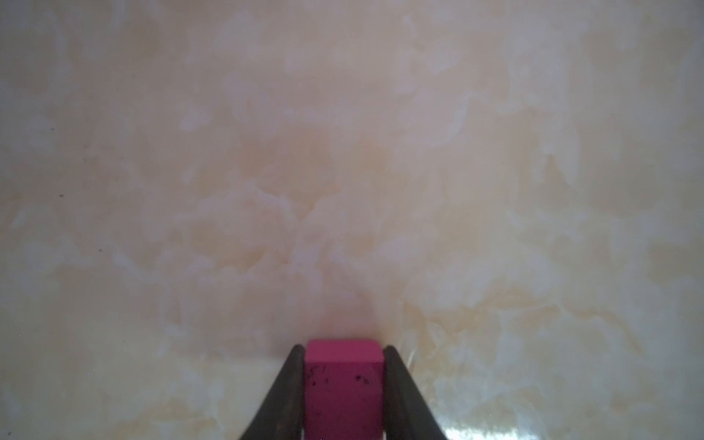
distance from the surface at [442, 24] to the magenta block at [342, 392]?
132 millimeters

Please determine how far apart the surface at [525, 19] and the surface at [393, 21] are.
51 millimeters

Would the surface at [299, 75] be more than 39 millimeters from the camera in this shot?
yes

Depth reading at the surface at [563, 422]?
101 millimeters

